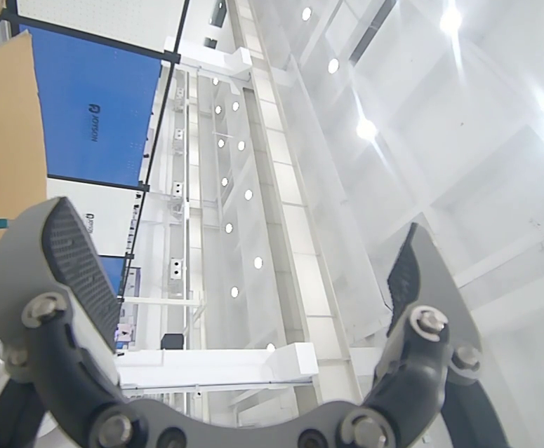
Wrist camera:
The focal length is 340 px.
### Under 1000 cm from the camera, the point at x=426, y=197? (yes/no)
yes

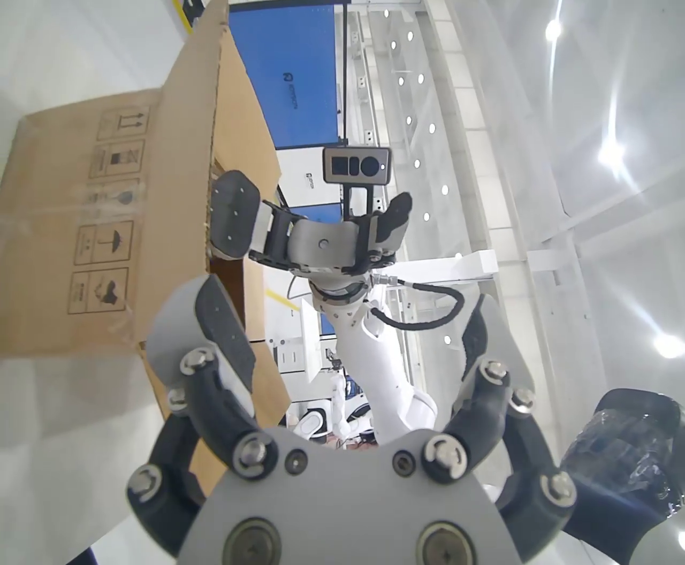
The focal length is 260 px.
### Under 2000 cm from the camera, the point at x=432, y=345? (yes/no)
yes

